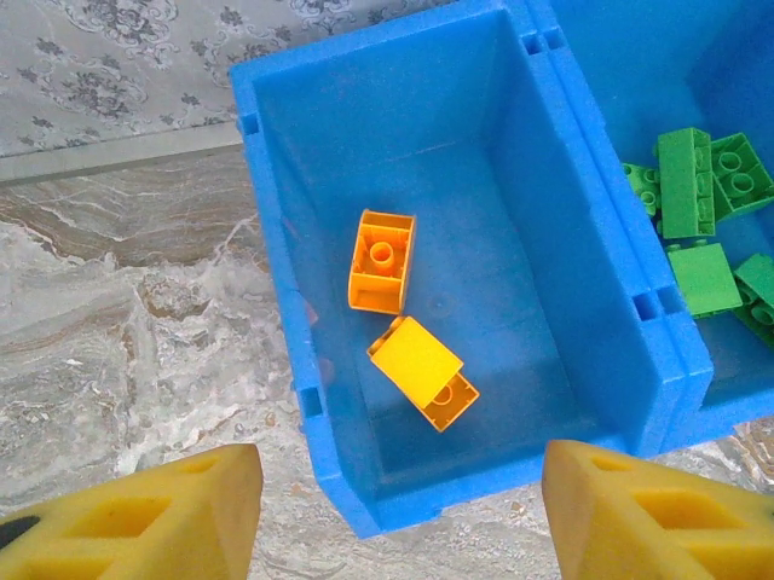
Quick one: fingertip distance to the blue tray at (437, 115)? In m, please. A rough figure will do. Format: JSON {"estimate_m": 0.25}
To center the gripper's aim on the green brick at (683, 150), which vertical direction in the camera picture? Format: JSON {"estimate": "up"}
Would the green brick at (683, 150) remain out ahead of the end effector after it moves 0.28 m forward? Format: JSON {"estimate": false}
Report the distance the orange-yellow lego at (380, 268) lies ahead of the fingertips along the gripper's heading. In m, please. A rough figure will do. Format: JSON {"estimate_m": 0.19}
